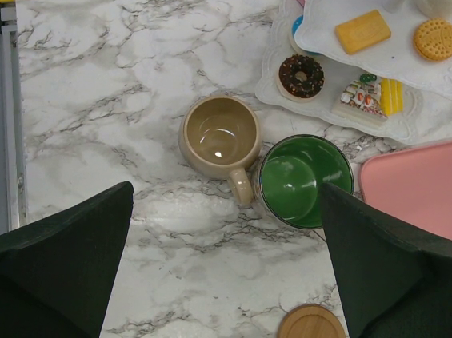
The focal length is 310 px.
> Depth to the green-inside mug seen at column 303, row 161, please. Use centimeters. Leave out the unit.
40.6
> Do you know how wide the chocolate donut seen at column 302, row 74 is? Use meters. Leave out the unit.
0.064
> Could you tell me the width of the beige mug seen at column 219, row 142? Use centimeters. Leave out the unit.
9.3
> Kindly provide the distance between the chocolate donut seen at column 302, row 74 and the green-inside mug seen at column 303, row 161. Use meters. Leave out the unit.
0.131
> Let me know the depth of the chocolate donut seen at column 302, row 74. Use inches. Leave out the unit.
17.7
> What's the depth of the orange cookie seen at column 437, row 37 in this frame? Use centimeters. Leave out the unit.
34.5
